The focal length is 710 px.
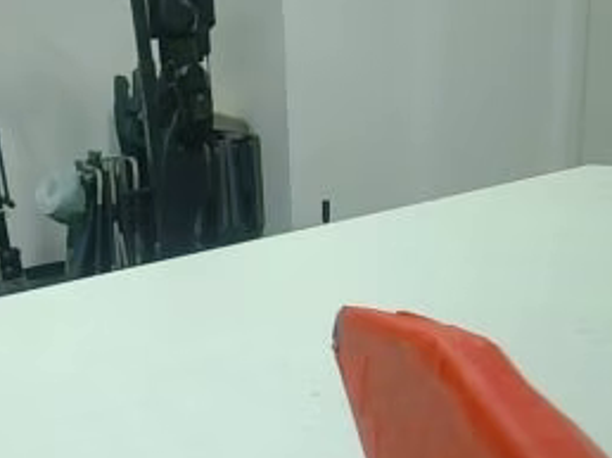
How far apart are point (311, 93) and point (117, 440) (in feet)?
7.51

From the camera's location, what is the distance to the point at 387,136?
2708 mm

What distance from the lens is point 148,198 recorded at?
2145mm

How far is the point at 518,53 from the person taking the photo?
9.348 feet

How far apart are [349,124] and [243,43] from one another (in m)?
0.46

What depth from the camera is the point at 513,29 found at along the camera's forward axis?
9.277 feet

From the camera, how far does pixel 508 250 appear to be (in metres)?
0.70

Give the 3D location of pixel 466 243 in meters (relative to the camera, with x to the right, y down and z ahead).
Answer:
(0.142, 0.018, 0.746)

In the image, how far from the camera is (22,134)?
2778mm

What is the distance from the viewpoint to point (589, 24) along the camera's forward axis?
9.322 ft

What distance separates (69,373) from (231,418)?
12.3cm

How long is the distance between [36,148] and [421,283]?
250.3 centimetres

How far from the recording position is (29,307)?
22.79 inches

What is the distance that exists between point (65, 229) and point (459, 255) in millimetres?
2395

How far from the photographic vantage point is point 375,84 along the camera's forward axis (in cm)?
265.7

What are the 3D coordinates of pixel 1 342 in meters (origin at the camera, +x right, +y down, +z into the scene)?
(-0.216, 0.077, 0.486)

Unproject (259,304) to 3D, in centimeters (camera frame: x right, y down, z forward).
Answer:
(-3.3, 5.7, 56.7)

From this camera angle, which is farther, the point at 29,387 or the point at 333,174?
the point at 333,174

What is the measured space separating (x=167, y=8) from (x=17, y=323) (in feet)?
4.51
